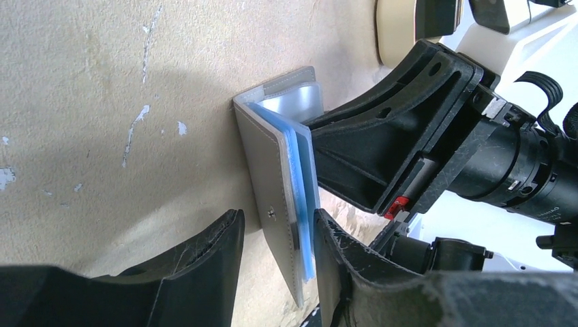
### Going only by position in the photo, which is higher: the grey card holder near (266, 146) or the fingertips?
the grey card holder near (266, 146)

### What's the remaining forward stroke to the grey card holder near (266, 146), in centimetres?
2.1 centimetres

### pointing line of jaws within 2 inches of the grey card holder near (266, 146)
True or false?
true

